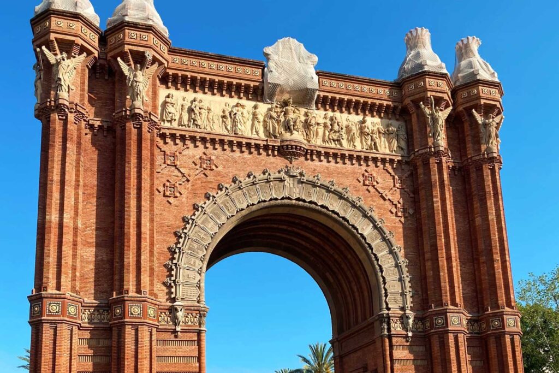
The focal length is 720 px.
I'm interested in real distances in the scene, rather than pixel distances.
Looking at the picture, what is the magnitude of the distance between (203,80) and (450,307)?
9.58 metres

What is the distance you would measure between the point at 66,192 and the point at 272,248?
8.56 meters

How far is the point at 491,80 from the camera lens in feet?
76.5

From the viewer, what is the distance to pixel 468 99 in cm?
2317

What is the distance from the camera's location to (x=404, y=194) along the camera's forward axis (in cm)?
2230

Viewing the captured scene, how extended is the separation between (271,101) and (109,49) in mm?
4908

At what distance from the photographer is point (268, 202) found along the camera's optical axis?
20.6 meters

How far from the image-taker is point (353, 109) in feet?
74.5

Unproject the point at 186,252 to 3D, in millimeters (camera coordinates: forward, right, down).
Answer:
(19172, -2449, 1748)

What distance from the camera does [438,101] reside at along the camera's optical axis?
2262 centimetres

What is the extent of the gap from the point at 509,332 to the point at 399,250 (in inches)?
151

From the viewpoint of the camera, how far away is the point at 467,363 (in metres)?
20.4

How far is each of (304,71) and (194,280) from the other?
7.26 metres

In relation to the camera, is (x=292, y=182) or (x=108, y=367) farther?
(x=292, y=182)

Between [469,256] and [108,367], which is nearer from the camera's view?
[108,367]

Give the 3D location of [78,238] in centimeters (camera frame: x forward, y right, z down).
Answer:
(1783, -494, 128)

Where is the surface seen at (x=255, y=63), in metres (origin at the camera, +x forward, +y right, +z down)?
(21.56, -0.72, -3.67)

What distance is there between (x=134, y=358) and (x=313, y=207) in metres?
6.87

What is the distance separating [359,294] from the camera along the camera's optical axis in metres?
22.5

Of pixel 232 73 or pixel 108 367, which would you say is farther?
pixel 232 73

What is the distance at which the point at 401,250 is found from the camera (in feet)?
70.4
